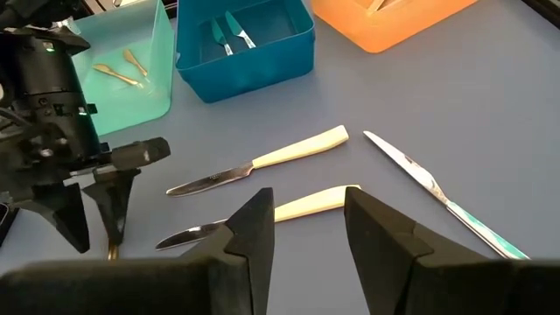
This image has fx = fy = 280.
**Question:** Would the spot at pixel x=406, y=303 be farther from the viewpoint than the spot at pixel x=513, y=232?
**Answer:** No

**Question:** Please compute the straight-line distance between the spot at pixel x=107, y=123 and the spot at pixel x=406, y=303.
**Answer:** 44.0 centimeters

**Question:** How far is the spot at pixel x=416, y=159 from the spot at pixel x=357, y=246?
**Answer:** 23.0 centimeters

